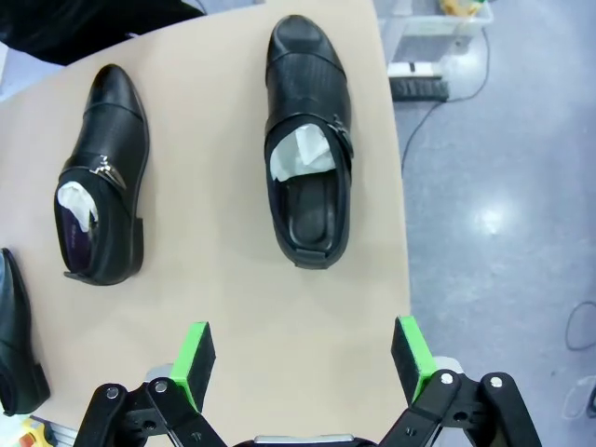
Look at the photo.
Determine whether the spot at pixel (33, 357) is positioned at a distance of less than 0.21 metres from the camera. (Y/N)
N
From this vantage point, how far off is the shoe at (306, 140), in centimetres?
27.7 centimetres from the camera.
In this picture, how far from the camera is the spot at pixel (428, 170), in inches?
Estimated at 47.6 inches.
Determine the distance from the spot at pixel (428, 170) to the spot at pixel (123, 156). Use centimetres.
About 112.2 centimetres apart.
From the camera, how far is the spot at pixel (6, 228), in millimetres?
Roughly 416 millimetres from the viewpoint.
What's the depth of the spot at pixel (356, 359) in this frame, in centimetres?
The spot at pixel (356, 359) sits about 36.7 centimetres away.
